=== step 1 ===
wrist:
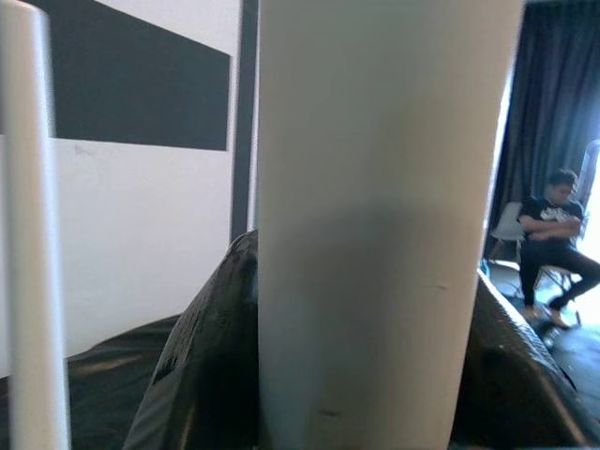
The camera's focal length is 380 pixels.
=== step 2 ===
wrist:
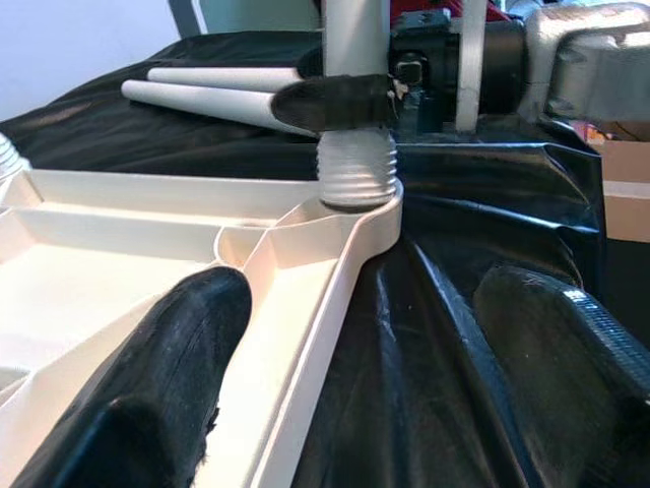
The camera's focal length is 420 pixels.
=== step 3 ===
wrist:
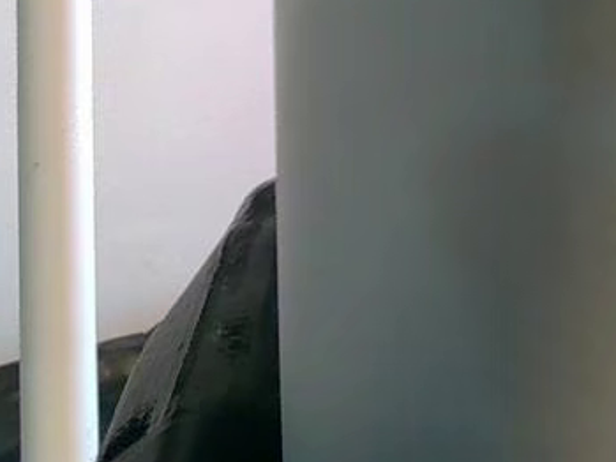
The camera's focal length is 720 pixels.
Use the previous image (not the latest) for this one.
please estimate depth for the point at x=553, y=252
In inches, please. 10 in.
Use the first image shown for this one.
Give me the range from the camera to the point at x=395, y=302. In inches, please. 2 in.
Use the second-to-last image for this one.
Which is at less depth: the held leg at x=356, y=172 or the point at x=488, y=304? The point at x=488, y=304.
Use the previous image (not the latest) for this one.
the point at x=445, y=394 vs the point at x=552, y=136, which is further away The point at x=552, y=136.
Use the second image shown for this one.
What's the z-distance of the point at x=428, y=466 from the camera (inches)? 7 in.
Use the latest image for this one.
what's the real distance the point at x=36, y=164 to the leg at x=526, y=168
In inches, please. 12 in.
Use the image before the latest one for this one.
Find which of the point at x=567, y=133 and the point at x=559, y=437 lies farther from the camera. The point at x=567, y=133.
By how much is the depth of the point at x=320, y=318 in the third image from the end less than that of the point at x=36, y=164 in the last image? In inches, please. 10 in.
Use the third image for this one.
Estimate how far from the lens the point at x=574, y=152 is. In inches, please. 2 in.
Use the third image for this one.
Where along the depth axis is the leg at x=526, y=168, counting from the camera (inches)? 2 in.
